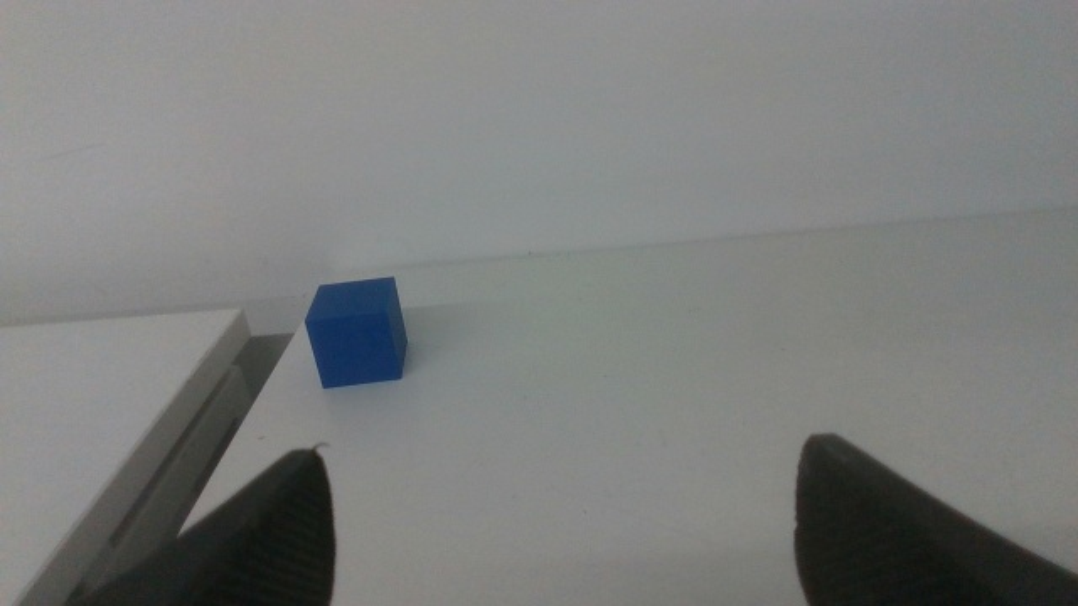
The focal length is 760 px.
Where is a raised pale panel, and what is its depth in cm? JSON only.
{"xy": [154, 428], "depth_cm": 46.2}
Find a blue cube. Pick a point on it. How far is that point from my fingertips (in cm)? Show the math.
Where the fingertips would meet: pixel (563, 502), depth ≈ 11.9 cm
Blue cube: pixel (357, 330), depth ≈ 46.7 cm
Ahead = object depth - fingertip depth = 46.7 - 11.9 = 34.8 cm
Right of the fingertips ≈ -11.4 cm
Down from the fingertips ≈ -1.4 cm
Total distance = sqrt(ahead^2 + right^2 + down^2) = sqrt(34.8^2 + (-11.4)^2 + (-1.4)^2) = 36.6 cm
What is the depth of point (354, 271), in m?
0.65
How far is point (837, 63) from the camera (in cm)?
57.1
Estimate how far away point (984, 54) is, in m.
0.57
